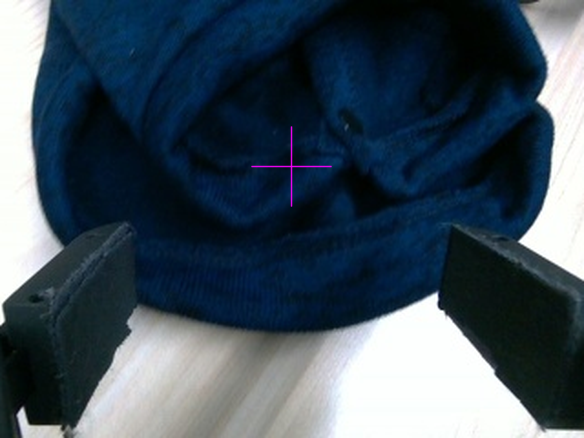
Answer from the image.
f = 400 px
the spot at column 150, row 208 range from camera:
14 cm
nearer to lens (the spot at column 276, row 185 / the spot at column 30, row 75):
the spot at column 276, row 185
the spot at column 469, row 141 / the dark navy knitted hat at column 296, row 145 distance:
7 cm
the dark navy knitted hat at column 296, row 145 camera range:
15 cm
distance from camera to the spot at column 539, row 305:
7 cm
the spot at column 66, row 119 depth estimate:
13 cm
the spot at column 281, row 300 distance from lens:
14 cm
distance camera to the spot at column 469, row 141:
16 cm
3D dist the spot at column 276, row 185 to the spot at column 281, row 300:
4 cm
